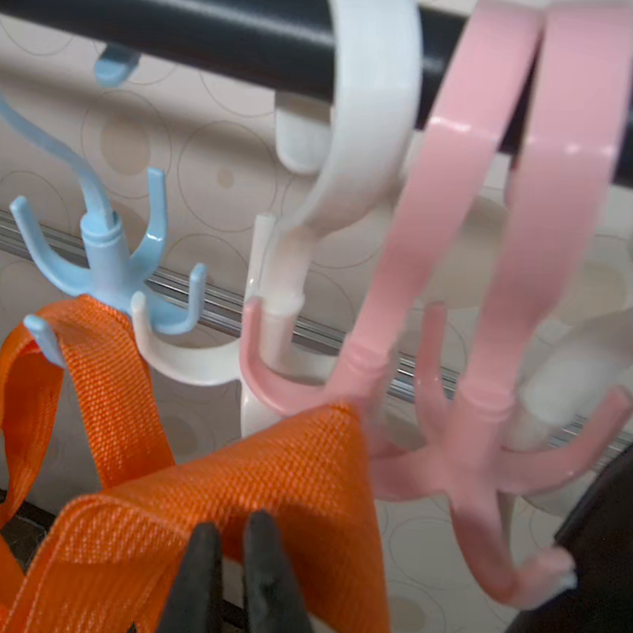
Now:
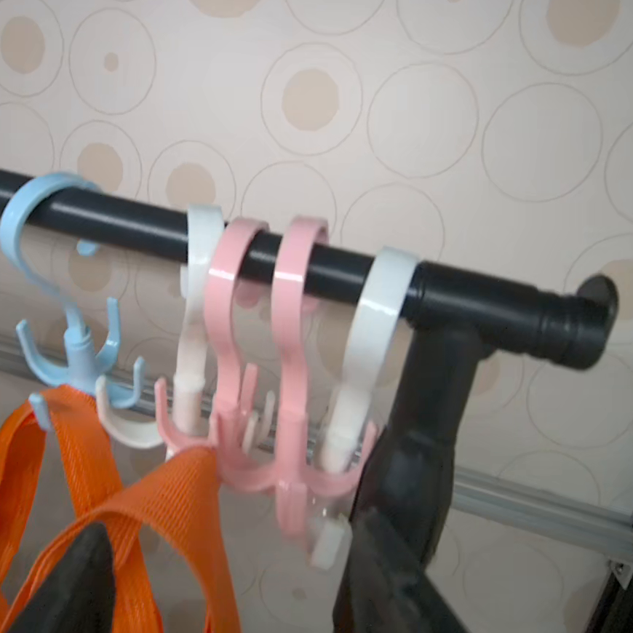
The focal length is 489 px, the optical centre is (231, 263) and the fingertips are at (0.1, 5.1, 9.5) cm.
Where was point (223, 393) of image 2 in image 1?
[366, 338]
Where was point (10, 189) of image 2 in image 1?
out of view
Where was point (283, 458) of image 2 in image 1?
[465, 457]
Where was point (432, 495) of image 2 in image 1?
out of view
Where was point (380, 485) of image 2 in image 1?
out of view
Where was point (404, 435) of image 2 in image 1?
out of view
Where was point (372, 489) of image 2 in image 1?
[632, 536]
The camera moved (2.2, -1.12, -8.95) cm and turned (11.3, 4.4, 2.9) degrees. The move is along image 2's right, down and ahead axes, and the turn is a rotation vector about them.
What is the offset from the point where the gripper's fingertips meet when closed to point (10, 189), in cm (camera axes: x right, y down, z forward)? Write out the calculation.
In image 1: out of view, so can't triangulate
Depth ≈ 19.0 cm
Right of the camera ≈ -8.6 cm
Down from the camera ≈ -2.7 cm
From the fingertips = (right, down, depth) - fingertips = (-8.6, -2.7, 19.0) - (0.1, 5.1, 9.5) = (-8.7, -7.8, 9.5) cm
Is that point where the fingertips would close? no
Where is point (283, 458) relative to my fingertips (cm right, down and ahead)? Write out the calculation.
In image 1: (465, 457)
Lens distortion: small
Corrected for the turn = (465, 457) rotated by (-11.3, -4.4, -2.9) degrees = (454, 557)
Parallax in x = 454 - 283 = 171 px
Pixels from centre = 454 - 231 = 223 px
Depth = (focal length × move right - pixels from centre × move ahead) / parallax = (489 × 2.2 - 223 × (-8.95)) / 171 = (1075.8 - (-1995.85)) / 171 = 3071.65 / 171 = 18.0 cm
Right of the camera ≈ 1.9 cm
Down from the camera ≈ 6.7 cm
From the fingertips = (right, down, depth) - fingertips = (1.9, 6.7, 18.0) - (0.1, 5.1, 9.5) = (1.8, 1.6, 8.5) cm
Is that point where the fingertips would close? no
